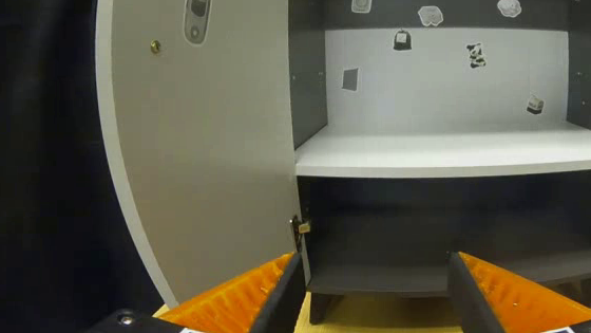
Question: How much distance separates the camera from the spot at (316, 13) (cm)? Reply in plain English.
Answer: Relative to the camera, the spot at (316, 13) sits at a depth of 52.0 cm.

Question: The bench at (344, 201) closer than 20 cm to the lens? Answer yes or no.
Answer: I can't tell, because I don't see any bench.

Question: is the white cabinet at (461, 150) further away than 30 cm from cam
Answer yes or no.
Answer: yes

